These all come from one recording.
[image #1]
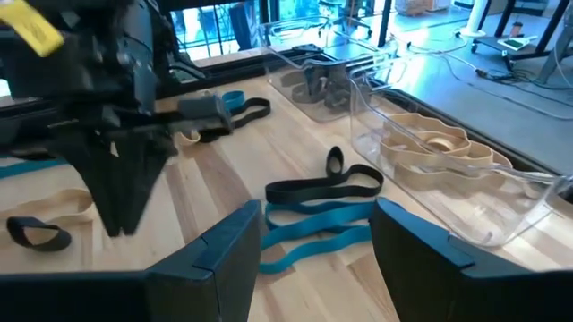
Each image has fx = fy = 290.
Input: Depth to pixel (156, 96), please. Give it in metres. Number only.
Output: 0.557
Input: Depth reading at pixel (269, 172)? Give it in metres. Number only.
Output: 0.391
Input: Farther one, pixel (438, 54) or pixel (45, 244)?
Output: pixel (438, 54)
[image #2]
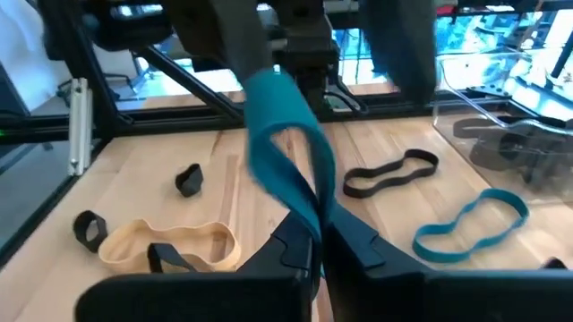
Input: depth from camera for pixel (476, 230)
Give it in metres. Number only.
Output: 0.313
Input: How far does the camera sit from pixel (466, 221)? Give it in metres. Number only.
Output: 0.325
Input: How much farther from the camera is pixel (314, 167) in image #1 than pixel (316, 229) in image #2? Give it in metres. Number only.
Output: 0.319
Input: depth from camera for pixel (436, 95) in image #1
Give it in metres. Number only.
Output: 2.430
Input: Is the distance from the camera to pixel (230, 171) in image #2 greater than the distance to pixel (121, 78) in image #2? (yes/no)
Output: no
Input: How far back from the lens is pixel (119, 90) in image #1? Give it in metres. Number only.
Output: 0.199
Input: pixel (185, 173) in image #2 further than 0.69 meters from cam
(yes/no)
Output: no
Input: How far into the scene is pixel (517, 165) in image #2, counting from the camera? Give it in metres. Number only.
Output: 0.356
